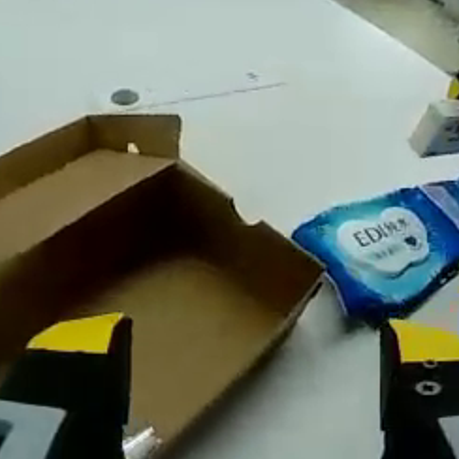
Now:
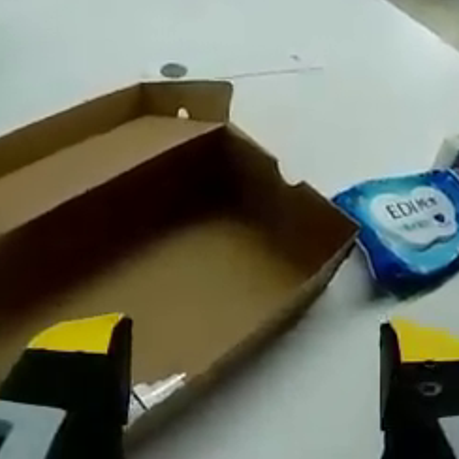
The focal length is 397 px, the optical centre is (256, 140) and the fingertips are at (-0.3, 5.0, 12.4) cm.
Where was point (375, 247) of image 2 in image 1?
[344, 280]
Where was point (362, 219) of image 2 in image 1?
[328, 251]
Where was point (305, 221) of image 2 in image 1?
[268, 261]
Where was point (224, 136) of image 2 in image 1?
[175, 174]
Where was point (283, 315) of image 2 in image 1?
[255, 361]
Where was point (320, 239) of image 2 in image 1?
[286, 279]
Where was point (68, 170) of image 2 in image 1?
[19, 216]
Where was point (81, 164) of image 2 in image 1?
[32, 209]
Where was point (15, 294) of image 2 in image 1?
out of view
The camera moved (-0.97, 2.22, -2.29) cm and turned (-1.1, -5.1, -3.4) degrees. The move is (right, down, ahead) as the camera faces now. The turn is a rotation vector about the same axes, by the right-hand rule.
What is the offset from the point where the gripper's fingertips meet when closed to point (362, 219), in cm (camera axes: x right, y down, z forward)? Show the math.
In image 1: (328, 251)
Lens distortion: small
With the camera's turn undone = (328, 251) rotated by (1.1, 5.1, 3.4) degrees = (358, 250)
Shift in y = 250 − 219 = 31 px
Pixels from centre = 250 − 140 = 110 px
Depth = (focal length × move down − pixels from centre × move ahead) / shift = (397 × 2.22 − 110 × (-2.29)) / 31 = (881.34 − (-251.9)) / 31 = 1133.24 / 31 = 36.6 cm
Right of the camera ≈ 10.1 cm
Down from the camera ≈ 7.6 cm
Offset = (right, down, depth) − fingertips = (10.1, 7.6, 36.6) − (-0.3, 5.0, 12.4) = (10.4, 2.6, 24.2) cm
Would closing now pinch that exact spot? no
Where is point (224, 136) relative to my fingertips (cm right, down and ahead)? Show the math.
In image 1: (175, 174)
Lens distortion: small
With the camera's turn undone = (175, 174) rotated by (1.1, 5.1, 3.4) degrees = (210, 162)
Shift in y = 162 − 136 = 26 px
Pixels from centre = 162 − 140 = 22 px
Depth = (focal length × move down − pixels from centre × move ahead) / shift = (397 × 2.22 − 22 × (-2.29)) / 26 = (881.34 − (-50.38)) / 26 = 931.72 / 26 = 35.8 cm
Right of the camera = (x − centre x) × depth / focal length = (224 − 256) × 35.8 / 397 = -2.9 cm
Down from the camera = (y − centre y) × depth / focal length = (136 − 140) × 35.8 / 397 = -0.4 cm
Offset = (right, down, depth) − fingertips = (-2.9, -0.4, 35.8) − (-0.3, 5.0, 12.4) = (-2.6, -5.4, 23.4) cm
Would closing now pinch that exact spot? no
